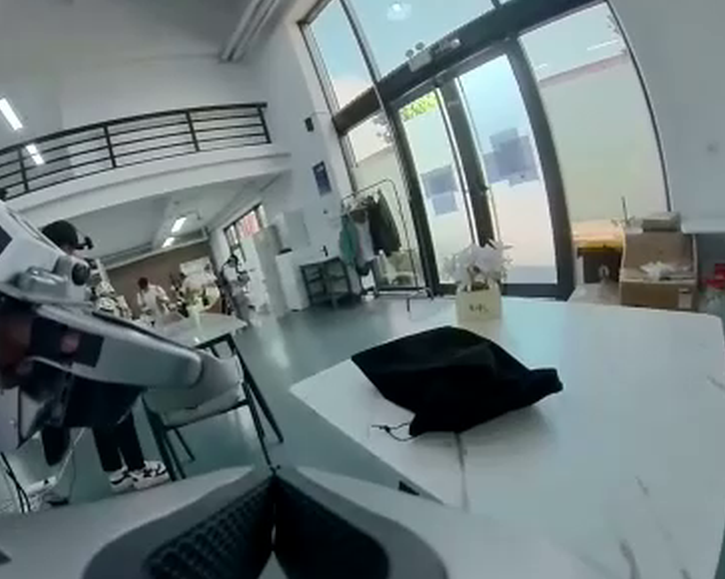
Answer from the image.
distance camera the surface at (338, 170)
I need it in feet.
approximately 14.1 ft

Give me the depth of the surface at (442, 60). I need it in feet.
approximately 9.5 ft

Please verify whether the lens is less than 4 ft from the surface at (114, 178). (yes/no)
no

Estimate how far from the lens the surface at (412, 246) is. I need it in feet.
approximately 13.2 ft

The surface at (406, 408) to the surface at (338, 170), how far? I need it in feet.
approximately 14.0 ft

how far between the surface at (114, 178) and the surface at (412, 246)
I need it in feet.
approximately 13.1 ft

